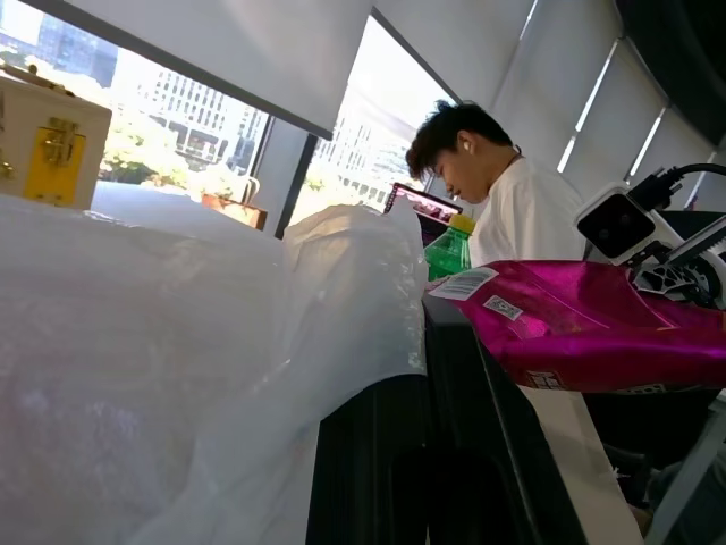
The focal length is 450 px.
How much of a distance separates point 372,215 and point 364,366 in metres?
0.049

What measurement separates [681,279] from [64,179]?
1.741 ft

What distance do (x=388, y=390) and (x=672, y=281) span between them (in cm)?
22.7

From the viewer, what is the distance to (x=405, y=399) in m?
0.062

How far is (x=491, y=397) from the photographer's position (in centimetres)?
6.2

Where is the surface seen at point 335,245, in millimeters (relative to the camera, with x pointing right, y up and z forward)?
(-5, 7, 94)

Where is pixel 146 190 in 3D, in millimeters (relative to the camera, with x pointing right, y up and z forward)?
(-400, 167, 837)

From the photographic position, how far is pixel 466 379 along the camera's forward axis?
0.064 m

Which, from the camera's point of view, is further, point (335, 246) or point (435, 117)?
point (435, 117)

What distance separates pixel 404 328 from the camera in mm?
73

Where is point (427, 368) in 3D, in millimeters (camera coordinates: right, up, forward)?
(10, -14, 68)

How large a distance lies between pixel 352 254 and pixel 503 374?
3.7 cm

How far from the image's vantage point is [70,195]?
0.467m

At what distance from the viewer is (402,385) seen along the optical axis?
0.064 m

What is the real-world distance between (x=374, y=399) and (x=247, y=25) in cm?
102.8

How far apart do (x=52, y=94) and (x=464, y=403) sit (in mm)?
500

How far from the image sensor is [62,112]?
1.401 feet

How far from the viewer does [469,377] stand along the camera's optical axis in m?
0.064

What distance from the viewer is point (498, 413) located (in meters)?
0.061
